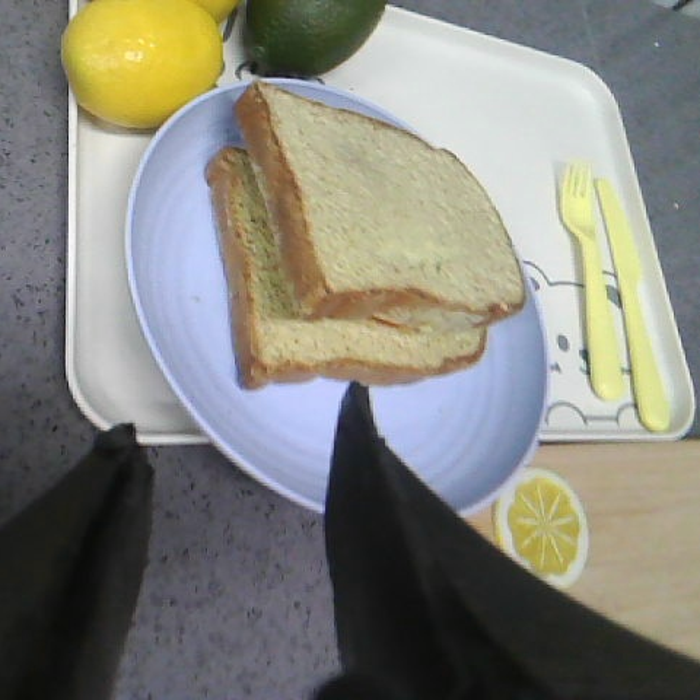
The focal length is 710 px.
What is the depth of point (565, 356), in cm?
41.9
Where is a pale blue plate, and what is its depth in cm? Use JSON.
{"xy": [464, 429], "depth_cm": 34.3}
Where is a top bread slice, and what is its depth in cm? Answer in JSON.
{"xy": [390, 232], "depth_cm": 29.8}
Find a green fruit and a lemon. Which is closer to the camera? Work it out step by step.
Green fruit: at (292, 37), depth ≈ 36.0 cm
Lemon: at (136, 57), depth ≈ 29.9 cm
Depths: 29.9 < 36.0
Closer: lemon
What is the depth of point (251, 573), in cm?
30.3
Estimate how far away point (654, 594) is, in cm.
36.8
